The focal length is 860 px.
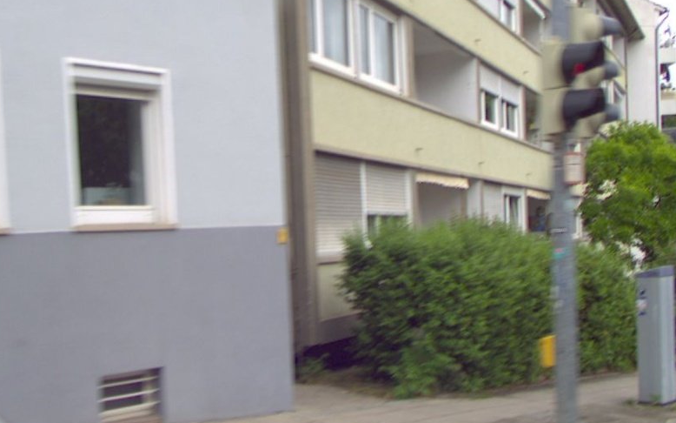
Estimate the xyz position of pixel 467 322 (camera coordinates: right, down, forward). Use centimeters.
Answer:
(164, 139, 1134)

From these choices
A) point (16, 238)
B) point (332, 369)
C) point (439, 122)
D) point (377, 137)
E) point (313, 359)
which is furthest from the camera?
point (439, 122)

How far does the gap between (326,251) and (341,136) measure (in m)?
1.79

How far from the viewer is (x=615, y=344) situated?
14.7 m

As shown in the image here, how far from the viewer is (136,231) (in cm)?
800

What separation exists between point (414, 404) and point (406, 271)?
5.88ft

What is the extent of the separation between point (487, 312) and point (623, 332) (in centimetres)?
439

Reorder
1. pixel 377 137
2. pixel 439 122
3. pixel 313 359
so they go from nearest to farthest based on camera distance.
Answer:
pixel 313 359
pixel 377 137
pixel 439 122

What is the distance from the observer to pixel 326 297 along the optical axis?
12842mm

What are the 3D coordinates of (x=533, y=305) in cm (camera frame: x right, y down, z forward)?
(270, 128, 1255)

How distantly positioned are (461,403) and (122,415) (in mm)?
4269

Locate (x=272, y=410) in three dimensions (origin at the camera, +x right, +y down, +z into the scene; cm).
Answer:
(-71, 206, 917)

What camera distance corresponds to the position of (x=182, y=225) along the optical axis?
846cm

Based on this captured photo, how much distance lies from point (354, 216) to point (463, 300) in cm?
331

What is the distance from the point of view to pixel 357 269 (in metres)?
11.8

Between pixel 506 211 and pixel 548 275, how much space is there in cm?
1013

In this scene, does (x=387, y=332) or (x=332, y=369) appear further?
(x=332, y=369)

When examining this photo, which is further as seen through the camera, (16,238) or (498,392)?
(498,392)

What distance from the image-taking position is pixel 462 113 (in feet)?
64.0

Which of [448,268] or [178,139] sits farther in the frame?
[448,268]

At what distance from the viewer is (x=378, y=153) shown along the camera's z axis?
14888 millimetres

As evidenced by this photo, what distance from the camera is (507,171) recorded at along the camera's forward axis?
23.1 m

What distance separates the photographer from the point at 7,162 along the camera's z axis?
711 centimetres
